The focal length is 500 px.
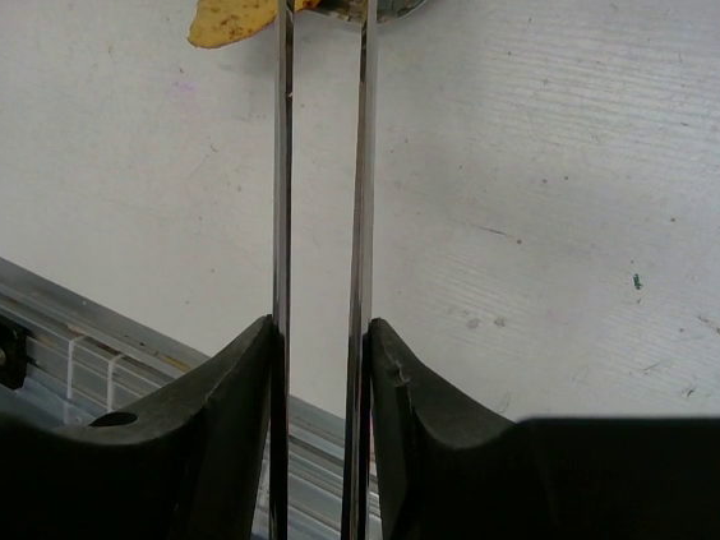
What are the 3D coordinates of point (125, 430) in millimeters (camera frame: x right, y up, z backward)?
(-31, -21, -64)

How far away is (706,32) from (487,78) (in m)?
0.097

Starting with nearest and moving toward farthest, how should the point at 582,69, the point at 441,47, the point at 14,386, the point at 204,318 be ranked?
the point at 582,69
the point at 441,47
the point at 204,318
the point at 14,386

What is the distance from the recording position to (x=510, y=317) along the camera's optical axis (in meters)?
0.290

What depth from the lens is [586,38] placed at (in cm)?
24.7

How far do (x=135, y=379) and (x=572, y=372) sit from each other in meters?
0.348

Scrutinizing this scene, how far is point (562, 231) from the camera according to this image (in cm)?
27.0

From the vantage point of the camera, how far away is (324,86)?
0.302m

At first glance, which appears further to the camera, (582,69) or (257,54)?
(257,54)

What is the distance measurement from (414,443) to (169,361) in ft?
1.259

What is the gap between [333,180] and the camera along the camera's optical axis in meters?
0.313

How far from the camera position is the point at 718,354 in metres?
0.254

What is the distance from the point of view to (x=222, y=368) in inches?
3.99

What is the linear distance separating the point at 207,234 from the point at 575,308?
0.248m

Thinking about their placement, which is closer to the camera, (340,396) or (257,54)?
(257,54)

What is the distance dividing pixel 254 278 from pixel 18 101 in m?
0.262

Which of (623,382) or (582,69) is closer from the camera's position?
(582,69)

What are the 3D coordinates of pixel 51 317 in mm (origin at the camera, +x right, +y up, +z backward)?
(-293, -45, -461)

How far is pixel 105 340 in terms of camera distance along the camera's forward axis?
0.440 m

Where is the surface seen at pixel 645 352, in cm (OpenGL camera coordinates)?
(15.1, -4.4, -26.7)

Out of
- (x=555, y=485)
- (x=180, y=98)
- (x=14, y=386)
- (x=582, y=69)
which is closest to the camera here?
(x=555, y=485)

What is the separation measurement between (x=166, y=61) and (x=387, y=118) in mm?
168

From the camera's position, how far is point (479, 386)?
0.306m
